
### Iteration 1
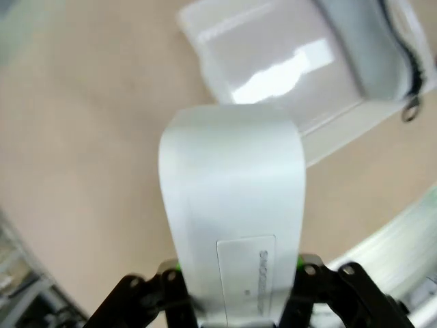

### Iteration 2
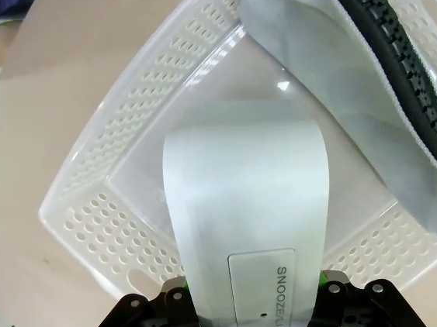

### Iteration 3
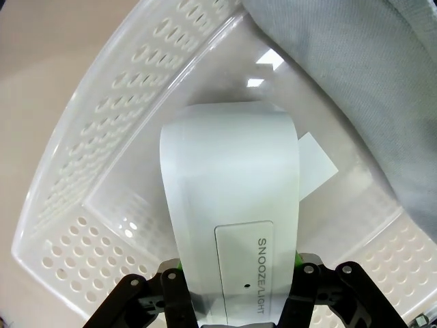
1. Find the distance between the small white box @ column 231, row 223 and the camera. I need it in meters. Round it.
It's about 0.08 m away.
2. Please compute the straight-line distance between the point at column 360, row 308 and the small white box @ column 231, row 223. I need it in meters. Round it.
My estimate is 0.06 m.
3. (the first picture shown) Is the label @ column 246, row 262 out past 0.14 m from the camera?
No.
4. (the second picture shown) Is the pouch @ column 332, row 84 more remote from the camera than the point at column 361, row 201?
No.
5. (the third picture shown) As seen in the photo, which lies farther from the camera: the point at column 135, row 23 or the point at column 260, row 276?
That would be the point at column 260, row 276.
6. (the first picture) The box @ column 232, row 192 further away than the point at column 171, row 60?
No.
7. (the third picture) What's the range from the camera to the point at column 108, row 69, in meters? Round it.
Roughly 0.07 m from the viewpoint.
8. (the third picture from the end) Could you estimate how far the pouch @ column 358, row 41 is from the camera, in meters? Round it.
Looks like 0.26 m.
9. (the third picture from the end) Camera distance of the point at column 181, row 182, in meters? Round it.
It's roughly 0.08 m from the lens.
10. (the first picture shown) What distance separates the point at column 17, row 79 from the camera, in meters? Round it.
Around 0.30 m.
